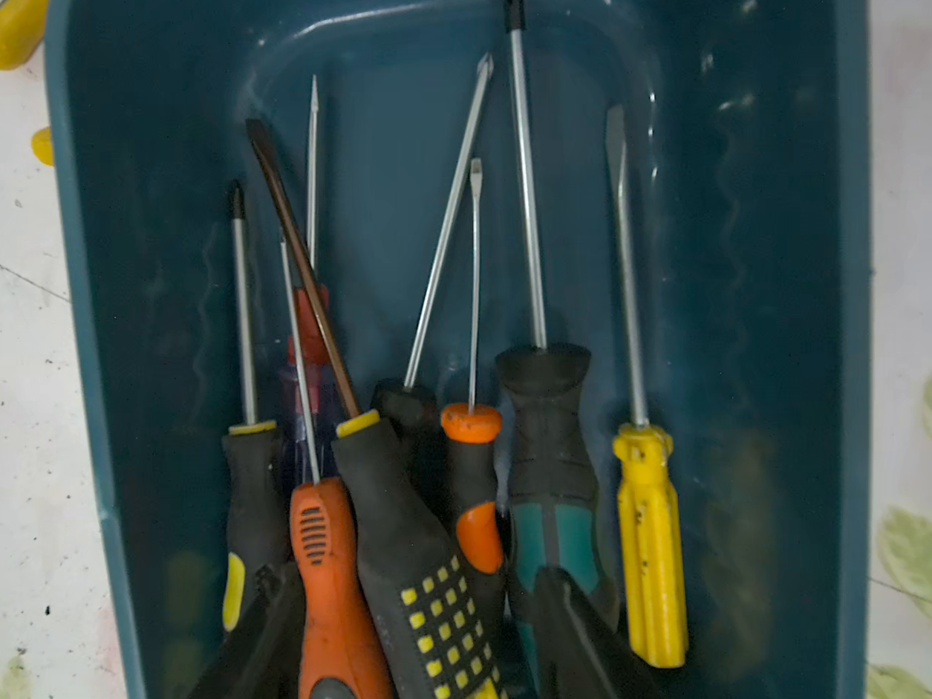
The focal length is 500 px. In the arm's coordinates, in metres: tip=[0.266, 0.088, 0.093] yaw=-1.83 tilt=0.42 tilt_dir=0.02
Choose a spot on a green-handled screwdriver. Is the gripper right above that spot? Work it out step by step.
Green-handled screwdriver: pixel (541, 371)
Spot straight below the gripper: (440, 475)
Error right in the picture ≈ 0.029 m
Error up in the picture ≈ 0.034 m
Picture right, in the arm's axes = (cos(yaw), sin(yaw)) = (cos(-1.83), sin(-1.83)) = (-0.256, -0.967)
Picture up, in the arm's axes = (-sin(yaw), cos(yaw)) = (0.967, -0.256)
Move = error right · picture right + error up · picture up = 0.029 · (-0.256, -0.967) + 0.034 · (0.967, -0.256) = (0.025, -0.037) m
Goal = tip + move = (0.266, 0.088) + (0.025, -0.037) = (0.291, 0.051) m
Length of the move = √(0.025² + (-0.037)²) = 0.045 m
Lined up (within 0.02 m)? 0.045 ≥ 0.02, so no
